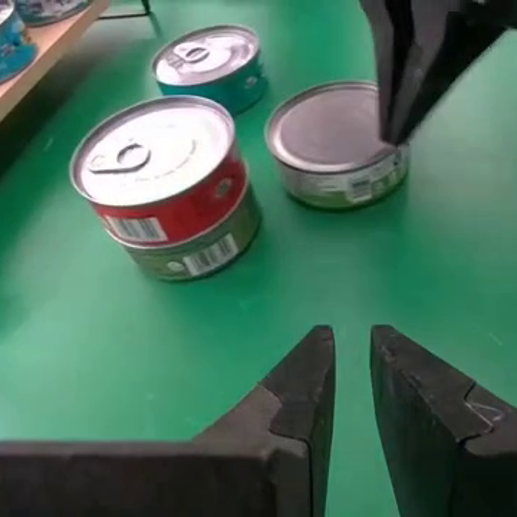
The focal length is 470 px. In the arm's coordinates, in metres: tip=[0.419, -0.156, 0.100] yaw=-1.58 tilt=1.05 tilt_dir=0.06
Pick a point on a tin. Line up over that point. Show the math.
Tin: pixel (157, 167)
Going straight down, the gripper lands at: (365, 469)
Offset right in the image ≈ -0.093 m
Offset up in the image ≈ 0.130 m
Image right, in the arm's axes = (cos(yaw), sin(yaw)) = (cos(-1.58), sin(-1.58)) = (-0.009, -1.000)
Image up, in the arm's axes = (-sin(yaw), cos(yaw)) = (1.000, -0.009)
Move = offset right × image right + offset up × image up = -0.093 × (-0.009, -1.000) + 0.130 × (1.000, -0.009) = (0.131, 0.092) m
New position = tip + move = (0.419, -0.156) + (0.131, 0.092) = (0.550, -0.064) m
Distance to move = √(0.131² + 0.092²) = 0.160 m
Lined up already (within 0.02 m)? 0.160 ≥ 0.02, so no
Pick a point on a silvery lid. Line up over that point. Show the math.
Silvery lid: pixel (217, 49)
Going straight down, the gripper lands at: (365, 469)
Offset right in the image ≈ -0.091 m
Offset up in the image ≈ 0.298 m
Image right, in the arm's axes = (cos(yaw), sin(yaw)) = (cos(-1.58), sin(-1.58)) = (-0.009, -1.000)
Image up, in the arm's axes = (-sin(yaw), cos(yaw)) = (1.000, -0.009)
Move = offset right × image right + offset up × image up = -0.091 × (-0.009, -1.000) + 0.298 × (1.000, -0.009) = (0.299, 0.088) m
New position = tip + move = (0.419, -0.156) + (0.299, 0.088) = (0.718, -0.068) m
Distance to move = √(0.299² + 0.088²) = 0.312 m
Lined up already (within 0.02 m)? 0.312 ≥ 0.02, so no
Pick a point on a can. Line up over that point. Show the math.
Can: pixel (342, 167)
Going straight down, the gripper lands at: (365, 469)
Offset right in the image ≈ -0.001 m
Offset up in the image ≈ 0.149 m
Image right, in the arm's axes = (cos(yaw), sin(yaw)) = (cos(-1.58), sin(-1.58)) = (-0.009, -1.000)
Image up, in the arm's axes = (-sin(yaw), cos(yaw)) = (1.000, -0.009)
Move = offset right × image right + offset up × image up = -0.001 × (-0.009, -1.000) + 0.149 × (1.000, -0.009) = (0.149, 0.000) m
New position = tip + move = (0.419, -0.156) + (0.149, 0.000) = (0.568, -0.156) m
Distance to move = √(0.149² + 0.000²) = 0.149 m
Lined up already (within 0.02 m)? 0.149 ≥ 0.02, so no
